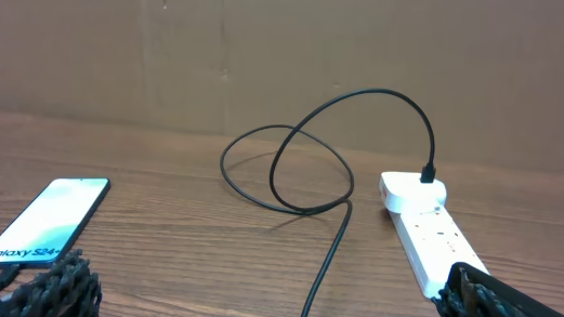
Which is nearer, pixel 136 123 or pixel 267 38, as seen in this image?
pixel 267 38

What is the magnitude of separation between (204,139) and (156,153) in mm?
92

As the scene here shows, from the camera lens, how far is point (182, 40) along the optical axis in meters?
0.584

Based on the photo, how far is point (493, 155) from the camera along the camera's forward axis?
599 millimetres

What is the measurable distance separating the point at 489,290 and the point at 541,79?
595mm

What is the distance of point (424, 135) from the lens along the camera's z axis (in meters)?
0.599

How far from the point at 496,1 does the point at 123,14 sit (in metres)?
0.580

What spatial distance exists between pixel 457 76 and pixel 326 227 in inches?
13.19

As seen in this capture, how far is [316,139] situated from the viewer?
2.044ft

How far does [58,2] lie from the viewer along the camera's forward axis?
588 mm

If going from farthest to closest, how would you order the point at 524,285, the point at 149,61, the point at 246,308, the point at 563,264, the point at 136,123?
the point at 136,123
the point at 149,61
the point at 563,264
the point at 524,285
the point at 246,308

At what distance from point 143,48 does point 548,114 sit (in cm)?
67.6

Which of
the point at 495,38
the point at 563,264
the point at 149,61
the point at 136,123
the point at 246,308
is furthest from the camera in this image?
the point at 136,123

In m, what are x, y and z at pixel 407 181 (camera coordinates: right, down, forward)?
(0.150, 0.027, 0.422)

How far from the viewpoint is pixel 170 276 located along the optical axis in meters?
0.336

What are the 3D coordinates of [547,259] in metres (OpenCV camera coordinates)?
(0.291, 0.110, 0.389)

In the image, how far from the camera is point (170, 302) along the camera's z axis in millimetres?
310

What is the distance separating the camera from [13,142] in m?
0.570

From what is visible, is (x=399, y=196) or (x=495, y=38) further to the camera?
(x=495, y=38)

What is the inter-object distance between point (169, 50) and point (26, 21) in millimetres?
273

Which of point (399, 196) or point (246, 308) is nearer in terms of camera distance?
point (246, 308)

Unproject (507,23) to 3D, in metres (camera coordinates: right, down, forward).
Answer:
(0.329, -0.198, 0.508)

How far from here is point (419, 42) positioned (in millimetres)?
536
